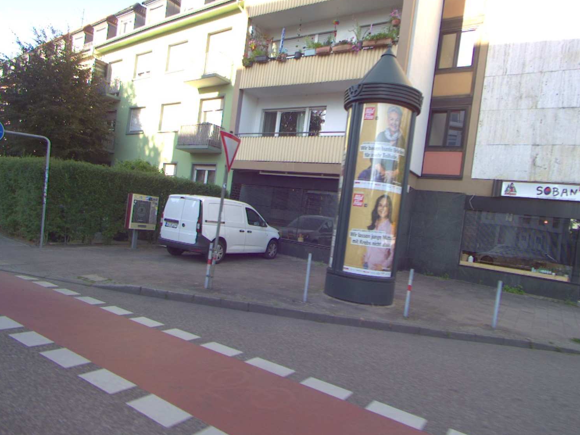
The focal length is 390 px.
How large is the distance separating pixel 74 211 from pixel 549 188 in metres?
14.6

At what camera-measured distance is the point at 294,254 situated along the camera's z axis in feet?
47.3

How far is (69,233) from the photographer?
11596mm

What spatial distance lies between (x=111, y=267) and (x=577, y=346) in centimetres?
989

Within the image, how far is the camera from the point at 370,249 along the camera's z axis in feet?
26.0

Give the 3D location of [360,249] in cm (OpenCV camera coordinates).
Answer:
(146, 64, 796)

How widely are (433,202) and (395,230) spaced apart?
6.92 metres

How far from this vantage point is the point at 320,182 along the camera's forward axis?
13.9 m

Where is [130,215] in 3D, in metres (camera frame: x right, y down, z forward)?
(-4.75, -0.04, 11.50)

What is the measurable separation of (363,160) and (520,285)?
8.24 meters

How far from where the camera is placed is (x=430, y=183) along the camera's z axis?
47.0ft

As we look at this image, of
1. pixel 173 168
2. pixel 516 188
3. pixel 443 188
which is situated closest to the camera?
pixel 516 188

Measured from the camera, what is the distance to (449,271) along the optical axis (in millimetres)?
13733

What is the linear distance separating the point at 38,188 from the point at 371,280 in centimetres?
952

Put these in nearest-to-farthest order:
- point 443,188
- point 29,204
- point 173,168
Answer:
1. point 29,204
2. point 443,188
3. point 173,168

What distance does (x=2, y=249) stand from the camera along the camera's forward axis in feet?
32.5

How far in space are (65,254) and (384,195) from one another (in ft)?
26.9

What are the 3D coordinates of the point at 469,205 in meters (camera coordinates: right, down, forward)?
(6.30, -0.40, 13.52)

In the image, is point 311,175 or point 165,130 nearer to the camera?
point 311,175

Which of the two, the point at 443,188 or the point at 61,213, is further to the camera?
the point at 443,188

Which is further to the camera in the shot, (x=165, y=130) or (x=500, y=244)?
(x=165, y=130)

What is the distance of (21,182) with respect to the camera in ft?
37.1

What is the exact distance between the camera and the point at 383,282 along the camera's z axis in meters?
7.95
